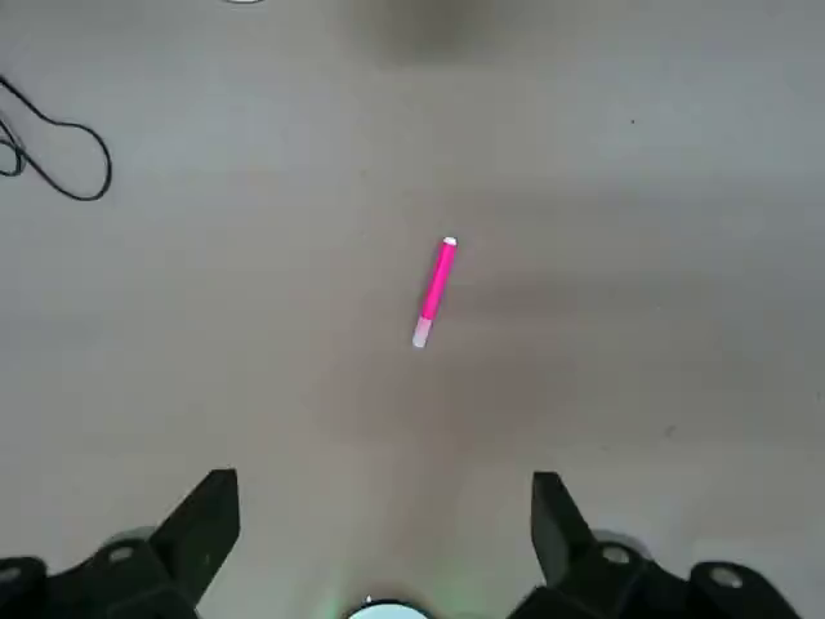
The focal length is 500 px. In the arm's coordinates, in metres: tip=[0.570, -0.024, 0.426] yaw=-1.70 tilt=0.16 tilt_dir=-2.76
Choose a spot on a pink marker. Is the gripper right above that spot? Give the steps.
Pink marker: pixel (447, 245)
Spot straight below the gripper: (383, 262)
Error right in the image ~ 0.071 m
Error up in the image ~ 0.019 m
Image right, in the arm's axes = (cos(yaw), sin(yaw)) = (cos(-1.70), sin(-1.70)) = (-0.129, -0.992)
Image up, in the arm's axes = (-sin(yaw), cos(yaw)) = (0.992, -0.129)
Move = error right * image right + error up * image up = 0.071 * (-0.129, -0.992) + 0.019 * (0.992, -0.129) = (0.010, -0.073) m
Goal = tip + move = (0.570, -0.024) + (0.010, -0.073) = (0.580, -0.097) m
Distance to move = sqrt(0.010**2 + (-0.073)**2) = 0.074 m
Lined up (within 0.02 m)? 0.074 >= 0.02, so no
